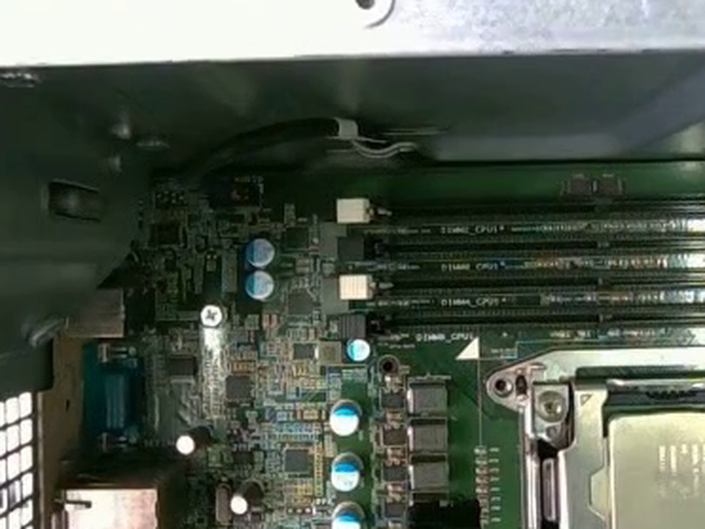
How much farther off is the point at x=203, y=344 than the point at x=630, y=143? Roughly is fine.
33 mm
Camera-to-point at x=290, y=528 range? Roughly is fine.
217 mm
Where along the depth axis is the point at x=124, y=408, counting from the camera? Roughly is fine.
211 mm
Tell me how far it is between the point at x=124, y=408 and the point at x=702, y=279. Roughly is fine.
165 mm
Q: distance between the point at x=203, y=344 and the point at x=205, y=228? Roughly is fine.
33 mm
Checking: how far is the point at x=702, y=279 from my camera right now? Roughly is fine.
209 mm
